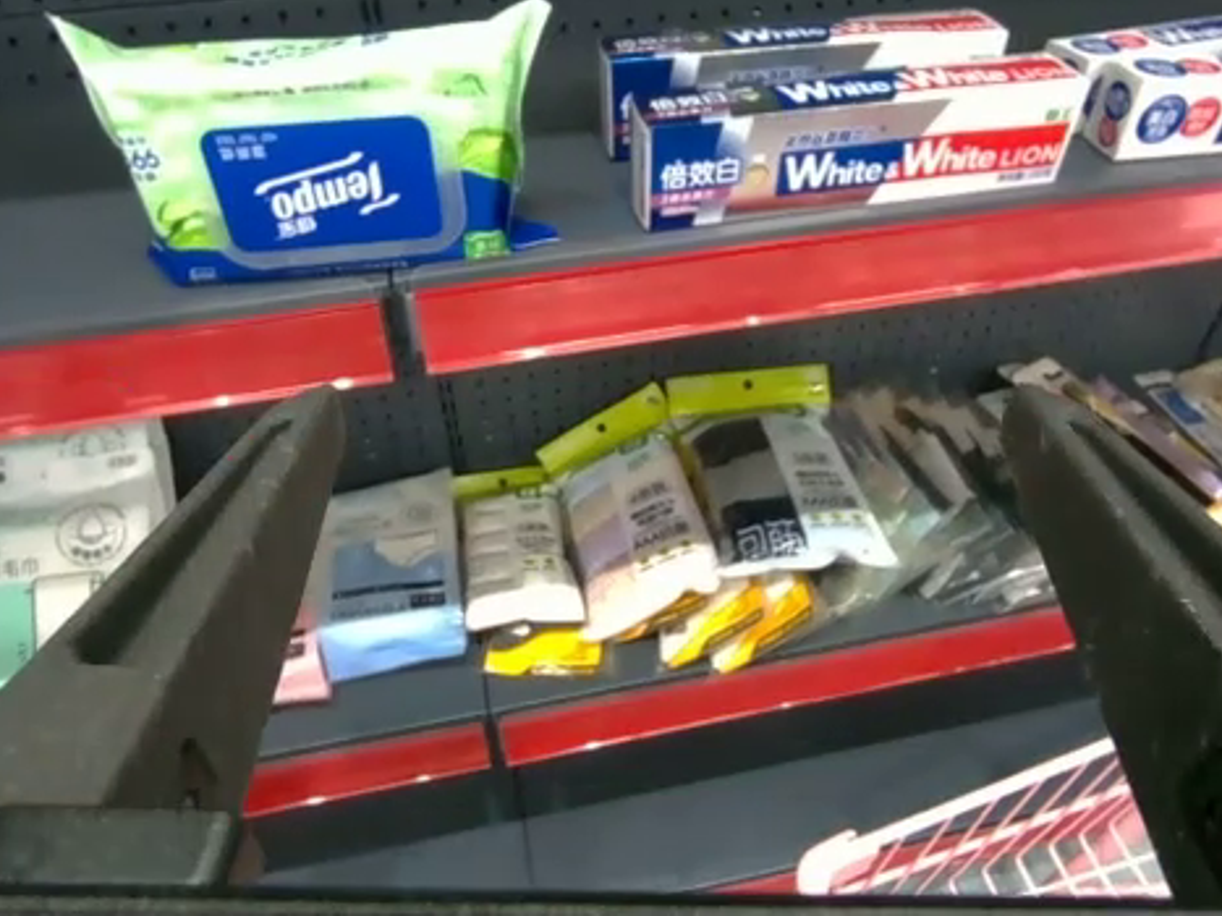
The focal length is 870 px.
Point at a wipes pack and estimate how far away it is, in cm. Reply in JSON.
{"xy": [304, 145], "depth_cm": 37.0}
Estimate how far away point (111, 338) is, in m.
0.396
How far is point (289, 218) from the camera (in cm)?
39.1
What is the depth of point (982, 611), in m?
0.724
